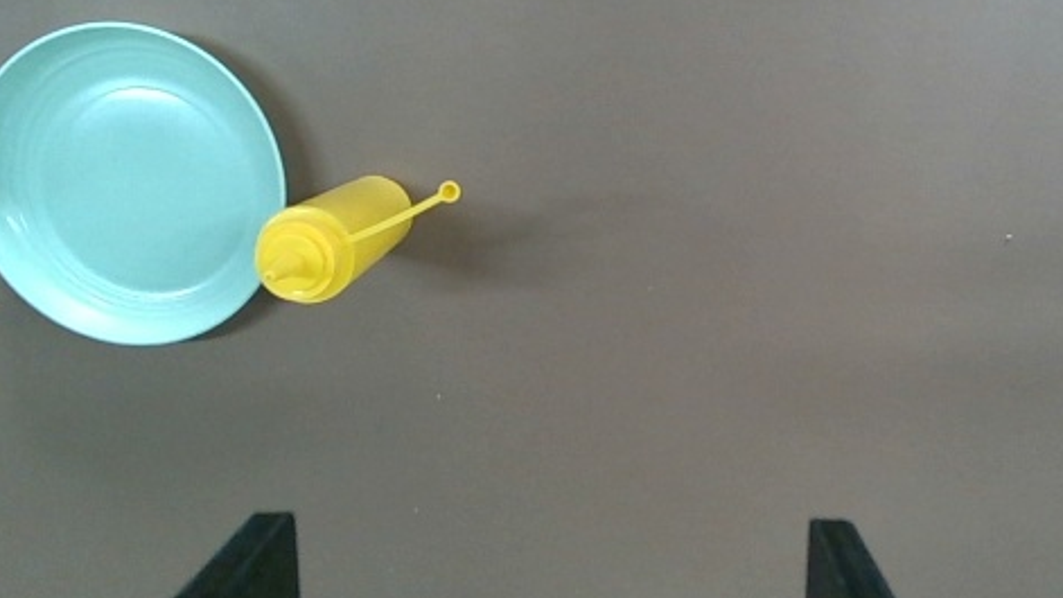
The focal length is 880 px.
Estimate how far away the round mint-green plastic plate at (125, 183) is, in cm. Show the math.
Real span ≈ 20.1 cm
Opposite edges: (71, 331), (171, 31)
Span in pixels = √((171 − 71)² + (331 − 31)²) = 316 px
Depth = focal length × real span / span in pixels = 880 × 20.1 / 316 = 56.0 cm
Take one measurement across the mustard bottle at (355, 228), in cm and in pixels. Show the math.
Real span ≈ 4.6 cm
Opposite edges: (327, 193), (381, 260)
Span in pixels = √((381 − 327)² + (260 − 193)²) = 86 px
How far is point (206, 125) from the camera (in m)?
0.54
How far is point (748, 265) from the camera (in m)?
0.56
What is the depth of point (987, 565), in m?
0.59
